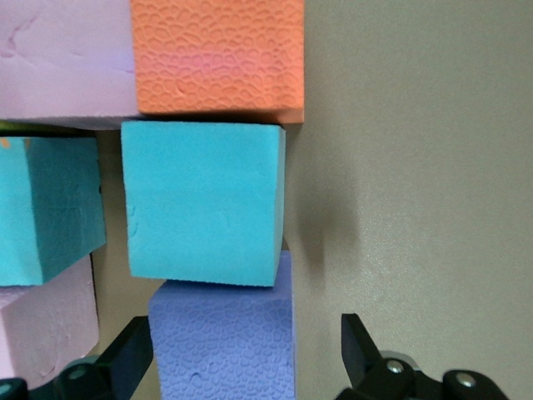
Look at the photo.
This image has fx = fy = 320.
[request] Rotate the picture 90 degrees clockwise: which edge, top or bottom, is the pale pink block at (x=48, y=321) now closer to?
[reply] top
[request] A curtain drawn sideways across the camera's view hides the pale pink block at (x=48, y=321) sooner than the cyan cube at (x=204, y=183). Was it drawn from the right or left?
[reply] left
